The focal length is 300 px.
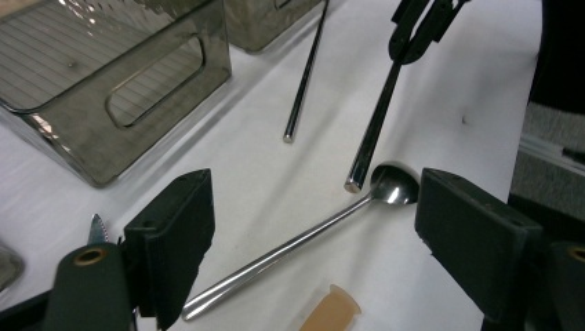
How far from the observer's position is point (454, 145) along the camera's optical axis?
0.795 ft

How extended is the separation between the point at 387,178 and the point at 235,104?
0.139 meters

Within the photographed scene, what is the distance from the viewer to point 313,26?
0.329m

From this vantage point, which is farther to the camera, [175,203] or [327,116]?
[327,116]

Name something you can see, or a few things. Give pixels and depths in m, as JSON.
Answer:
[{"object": "spoon", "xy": [297, 242], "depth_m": 0.184}]

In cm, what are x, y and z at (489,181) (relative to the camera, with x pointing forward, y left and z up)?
(22.4, -14.8, -1.2)

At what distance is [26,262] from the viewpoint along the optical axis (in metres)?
0.177

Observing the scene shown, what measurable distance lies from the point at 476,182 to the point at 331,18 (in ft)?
0.769

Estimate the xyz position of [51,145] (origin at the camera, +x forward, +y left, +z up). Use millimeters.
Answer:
(167, 135, 12)

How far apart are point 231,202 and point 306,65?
0.512ft

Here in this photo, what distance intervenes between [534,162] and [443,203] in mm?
1348

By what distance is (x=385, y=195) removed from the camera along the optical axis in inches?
7.88

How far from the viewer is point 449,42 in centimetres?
32.5

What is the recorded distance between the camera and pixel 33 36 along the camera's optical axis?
29.6cm

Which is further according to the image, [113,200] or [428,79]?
[428,79]

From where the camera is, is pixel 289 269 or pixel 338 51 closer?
pixel 289 269

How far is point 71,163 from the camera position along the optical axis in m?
0.181

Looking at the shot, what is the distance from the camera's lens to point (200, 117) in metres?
0.247
